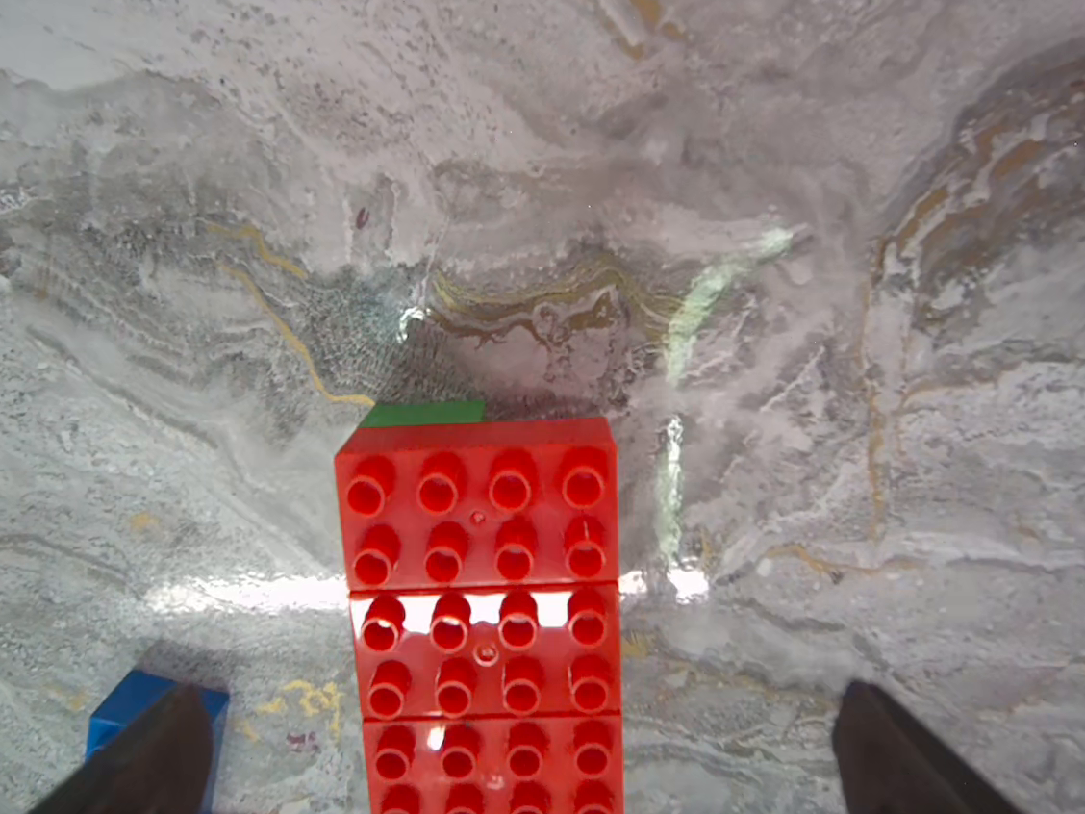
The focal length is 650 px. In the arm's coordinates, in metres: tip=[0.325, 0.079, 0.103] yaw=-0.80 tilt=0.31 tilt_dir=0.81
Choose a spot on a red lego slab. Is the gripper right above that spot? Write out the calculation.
Red lego slab: at (482, 569)
Going straight down, the gripper lands at: (523, 558)
Error right in the image ≈ -0.010 m
Error up in the image ≈ -0.004 m
Image right, in the arm's axes = (cos(yaw), sin(yaw)) = (cos(-0.80), sin(-0.80)) = (0.697, -0.717)
Image up, in the arm's axes = (-sin(yaw), cos(yaw)) = (0.717, 0.697)
Move = error right · image right + error up · image up = -0.010 · (0.697, -0.717) + (-0.004) · (0.717, 0.697) = (-0.010, 0.004) m
Goal = tip + move = (0.325, 0.079) + (-0.010, 0.004) = (0.315, 0.083) m
Length of the move = √((-0.010)² + 0.004²) = 0.011 m
Lined up (within 0.02 m)? 0.011 < 0.02, so yes
